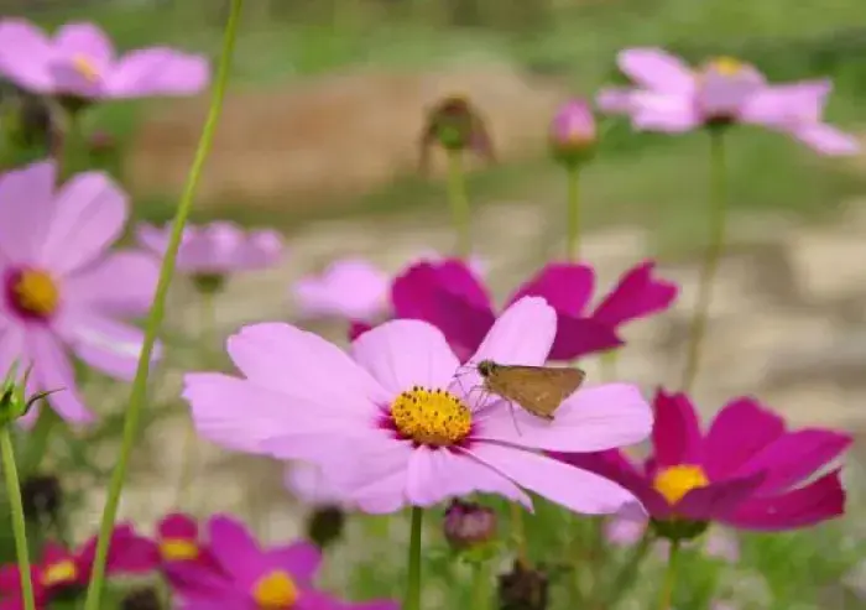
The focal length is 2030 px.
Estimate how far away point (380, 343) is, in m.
0.349
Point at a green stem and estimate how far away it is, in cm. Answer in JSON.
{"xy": [710, 255], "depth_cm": 55.5}
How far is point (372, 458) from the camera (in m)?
0.309
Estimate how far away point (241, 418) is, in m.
0.313
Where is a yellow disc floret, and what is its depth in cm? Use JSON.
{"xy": [431, 417], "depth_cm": 33.0}
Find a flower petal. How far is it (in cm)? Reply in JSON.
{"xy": [578, 422], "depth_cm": 32.9}
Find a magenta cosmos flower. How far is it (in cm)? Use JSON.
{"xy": [413, 416], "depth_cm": 33.0}
